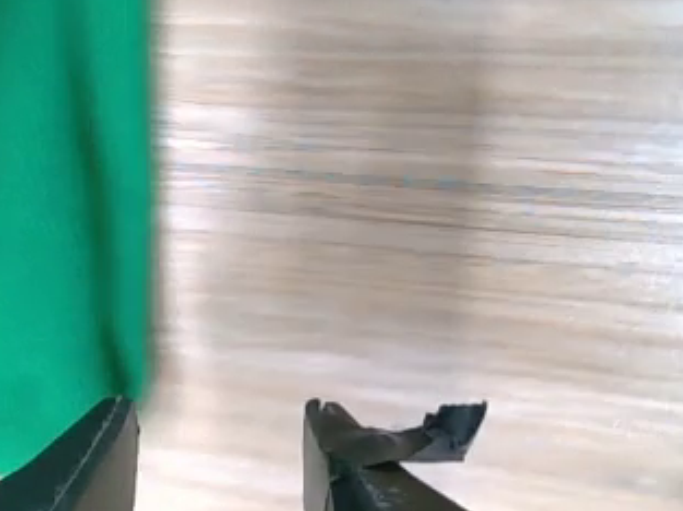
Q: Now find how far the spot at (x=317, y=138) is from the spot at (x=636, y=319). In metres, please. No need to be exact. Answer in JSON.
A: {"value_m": 0.07}
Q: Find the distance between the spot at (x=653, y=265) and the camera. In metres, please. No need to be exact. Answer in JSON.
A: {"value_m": 0.15}
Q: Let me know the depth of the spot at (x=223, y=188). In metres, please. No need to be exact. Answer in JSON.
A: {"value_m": 0.17}
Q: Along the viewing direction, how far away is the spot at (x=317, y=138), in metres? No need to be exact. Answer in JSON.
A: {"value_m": 0.16}
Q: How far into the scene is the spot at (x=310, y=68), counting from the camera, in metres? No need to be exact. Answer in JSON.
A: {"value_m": 0.16}
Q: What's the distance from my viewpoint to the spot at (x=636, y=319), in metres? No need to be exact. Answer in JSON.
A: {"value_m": 0.16}
